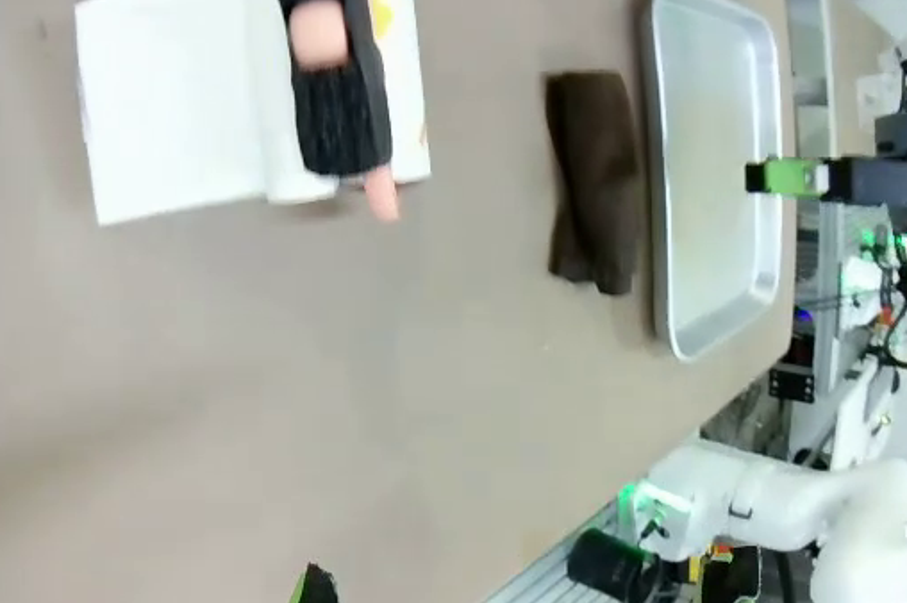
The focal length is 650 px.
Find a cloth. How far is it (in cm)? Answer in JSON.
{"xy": [593, 179], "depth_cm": 44.5}
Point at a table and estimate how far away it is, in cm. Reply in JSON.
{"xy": [249, 393], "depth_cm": 32.2}
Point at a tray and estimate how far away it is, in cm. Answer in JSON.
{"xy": [716, 159], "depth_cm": 62.3}
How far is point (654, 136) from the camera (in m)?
0.514
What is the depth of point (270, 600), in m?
0.352
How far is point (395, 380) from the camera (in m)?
0.388
